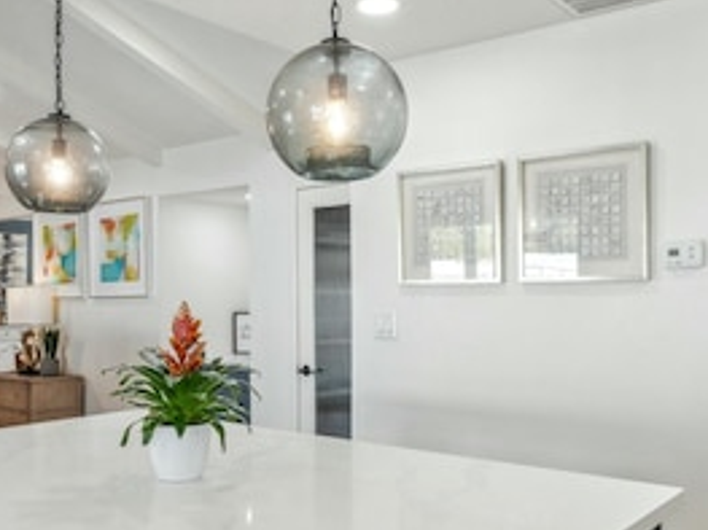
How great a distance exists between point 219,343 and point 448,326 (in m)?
2.76

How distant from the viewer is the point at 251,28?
3.33 m

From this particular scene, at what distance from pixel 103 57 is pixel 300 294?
1700mm

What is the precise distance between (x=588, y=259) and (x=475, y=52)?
101 cm

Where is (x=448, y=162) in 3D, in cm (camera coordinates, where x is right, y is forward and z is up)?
(40, 344, 43)

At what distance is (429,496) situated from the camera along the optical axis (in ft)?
5.73

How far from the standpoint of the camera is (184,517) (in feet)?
5.18

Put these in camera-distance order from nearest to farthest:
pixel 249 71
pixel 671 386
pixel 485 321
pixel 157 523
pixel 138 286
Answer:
pixel 157 523 < pixel 671 386 < pixel 485 321 < pixel 249 71 < pixel 138 286

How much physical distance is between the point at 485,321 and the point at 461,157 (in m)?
0.70

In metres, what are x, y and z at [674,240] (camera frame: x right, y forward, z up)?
(1.12, 2.83, 0.08)

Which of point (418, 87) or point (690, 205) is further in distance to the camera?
point (418, 87)

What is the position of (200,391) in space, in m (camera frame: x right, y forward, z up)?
(-0.36, 1.86, -0.30)

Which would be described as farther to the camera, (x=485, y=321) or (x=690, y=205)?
(x=485, y=321)

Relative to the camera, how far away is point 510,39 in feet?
10.7

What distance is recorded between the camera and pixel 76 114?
5.04 metres

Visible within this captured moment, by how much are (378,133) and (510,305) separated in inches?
64.0

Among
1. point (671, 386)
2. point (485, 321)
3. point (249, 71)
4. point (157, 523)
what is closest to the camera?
point (157, 523)

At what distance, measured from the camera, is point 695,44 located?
283cm

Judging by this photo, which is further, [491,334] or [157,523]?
[491,334]

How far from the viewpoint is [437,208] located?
3478mm

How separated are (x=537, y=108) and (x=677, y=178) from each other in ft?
2.05

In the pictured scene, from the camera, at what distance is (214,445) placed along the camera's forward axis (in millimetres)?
2337

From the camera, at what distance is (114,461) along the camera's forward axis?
2.09 meters
